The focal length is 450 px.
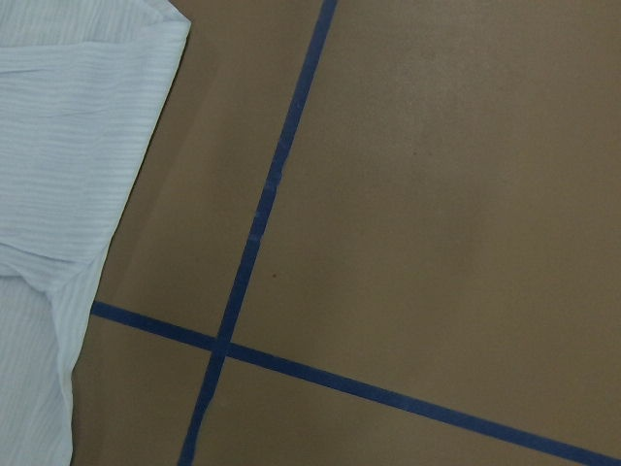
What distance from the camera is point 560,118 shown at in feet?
1.026

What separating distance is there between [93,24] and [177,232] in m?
0.163

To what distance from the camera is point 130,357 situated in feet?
1.007

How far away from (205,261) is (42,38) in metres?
0.202

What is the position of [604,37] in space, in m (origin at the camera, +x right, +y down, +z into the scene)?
(0.208, -0.138, 0.317)

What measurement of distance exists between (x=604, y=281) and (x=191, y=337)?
0.284m

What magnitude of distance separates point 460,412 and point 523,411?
0.138 ft

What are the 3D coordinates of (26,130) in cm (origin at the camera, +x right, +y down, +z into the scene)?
(-20.2, -7.2, 31.7)

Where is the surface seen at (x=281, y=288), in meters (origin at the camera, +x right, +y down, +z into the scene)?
(-0.020, 0.039, 0.308)

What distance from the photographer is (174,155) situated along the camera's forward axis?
12.47 inches

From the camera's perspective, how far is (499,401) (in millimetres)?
300

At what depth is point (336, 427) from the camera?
30.1 centimetres

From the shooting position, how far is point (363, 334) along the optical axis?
0.305 meters

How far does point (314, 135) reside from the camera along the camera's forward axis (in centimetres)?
31.5

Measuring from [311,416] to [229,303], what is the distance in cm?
9.4

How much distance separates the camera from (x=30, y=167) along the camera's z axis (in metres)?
0.314

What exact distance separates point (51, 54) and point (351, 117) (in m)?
0.221

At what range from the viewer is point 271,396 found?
30.3cm
